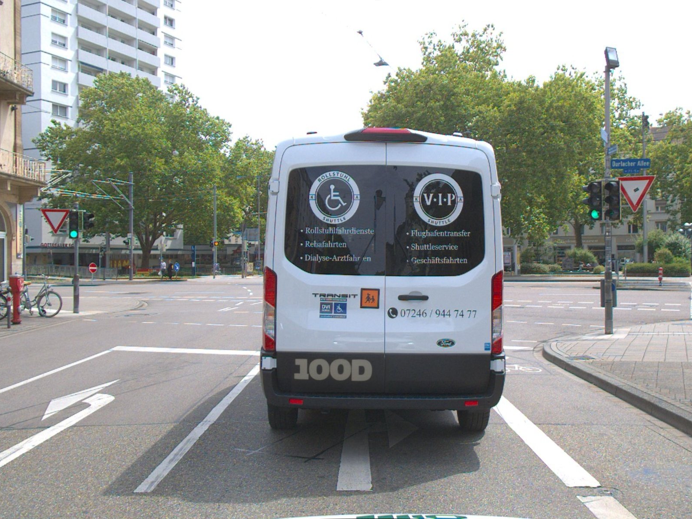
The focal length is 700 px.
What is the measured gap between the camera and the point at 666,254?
52.1 m

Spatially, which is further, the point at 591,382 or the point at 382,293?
the point at 591,382

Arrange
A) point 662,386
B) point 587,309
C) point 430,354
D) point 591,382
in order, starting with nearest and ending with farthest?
point 430,354
point 662,386
point 591,382
point 587,309

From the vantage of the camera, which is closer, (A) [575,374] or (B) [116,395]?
(B) [116,395]

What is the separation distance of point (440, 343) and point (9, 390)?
6285mm

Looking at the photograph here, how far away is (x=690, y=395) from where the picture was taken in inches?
287

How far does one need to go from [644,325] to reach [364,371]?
43.5ft

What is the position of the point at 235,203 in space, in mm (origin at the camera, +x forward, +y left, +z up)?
(76834, 12035, 5845)

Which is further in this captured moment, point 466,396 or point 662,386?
point 662,386

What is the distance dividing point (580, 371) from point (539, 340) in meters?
4.36

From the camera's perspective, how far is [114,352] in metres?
12.7

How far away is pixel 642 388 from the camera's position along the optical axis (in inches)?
307

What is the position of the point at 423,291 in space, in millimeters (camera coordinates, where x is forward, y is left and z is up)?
(5253, -585, -231)

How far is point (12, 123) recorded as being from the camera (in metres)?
30.1

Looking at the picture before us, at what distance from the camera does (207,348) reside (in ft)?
41.9

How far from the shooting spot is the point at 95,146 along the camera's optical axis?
78570 millimetres

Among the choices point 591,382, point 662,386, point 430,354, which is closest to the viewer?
point 430,354

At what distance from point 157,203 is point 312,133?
7400 cm

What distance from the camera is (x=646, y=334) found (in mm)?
14107

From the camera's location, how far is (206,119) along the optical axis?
264ft

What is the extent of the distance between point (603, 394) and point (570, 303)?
1541 centimetres

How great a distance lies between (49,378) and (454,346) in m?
6.98

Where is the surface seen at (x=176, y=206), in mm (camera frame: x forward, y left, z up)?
(76571, 18349, 5523)
